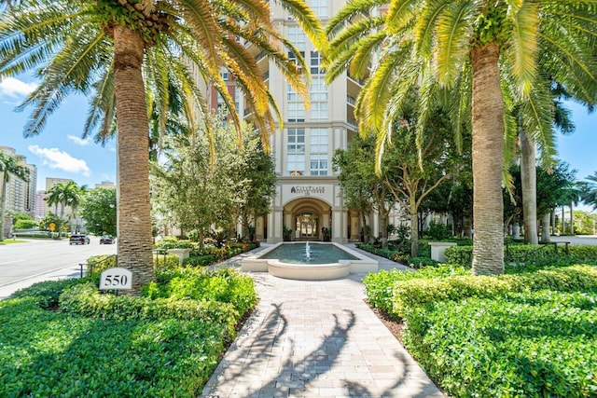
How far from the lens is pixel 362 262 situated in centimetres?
1263

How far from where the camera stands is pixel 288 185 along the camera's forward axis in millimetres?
29047

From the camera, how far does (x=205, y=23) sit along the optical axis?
564 cm

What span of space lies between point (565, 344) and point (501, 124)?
497cm

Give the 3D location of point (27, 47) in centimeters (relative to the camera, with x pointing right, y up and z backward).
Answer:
(-680, 382, -740)

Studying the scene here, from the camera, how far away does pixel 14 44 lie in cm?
695

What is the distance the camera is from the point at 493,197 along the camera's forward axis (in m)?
6.59

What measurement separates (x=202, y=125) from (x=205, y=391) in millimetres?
13484

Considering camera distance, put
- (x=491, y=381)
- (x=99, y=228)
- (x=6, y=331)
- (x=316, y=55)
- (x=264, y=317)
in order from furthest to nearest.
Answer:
(x=316, y=55) > (x=99, y=228) > (x=264, y=317) > (x=6, y=331) > (x=491, y=381)

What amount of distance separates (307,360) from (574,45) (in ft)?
31.7

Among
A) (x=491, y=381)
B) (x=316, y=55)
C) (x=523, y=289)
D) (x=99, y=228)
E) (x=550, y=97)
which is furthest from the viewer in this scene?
(x=316, y=55)

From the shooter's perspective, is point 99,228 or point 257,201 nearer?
point 99,228

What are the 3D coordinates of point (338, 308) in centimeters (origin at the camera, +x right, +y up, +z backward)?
(101, -281, -752)

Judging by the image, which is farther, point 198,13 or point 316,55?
point 316,55

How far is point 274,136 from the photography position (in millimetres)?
29203

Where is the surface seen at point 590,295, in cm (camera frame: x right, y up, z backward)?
(515, -171, -521)

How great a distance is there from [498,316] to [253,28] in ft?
26.2

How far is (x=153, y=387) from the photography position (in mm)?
2914

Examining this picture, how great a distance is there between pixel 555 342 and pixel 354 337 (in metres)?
3.18

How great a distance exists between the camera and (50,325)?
4.32 m

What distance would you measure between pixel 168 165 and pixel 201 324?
11503 mm

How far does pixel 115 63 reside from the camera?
6.46 m

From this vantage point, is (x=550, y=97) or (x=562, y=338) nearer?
(x=562, y=338)
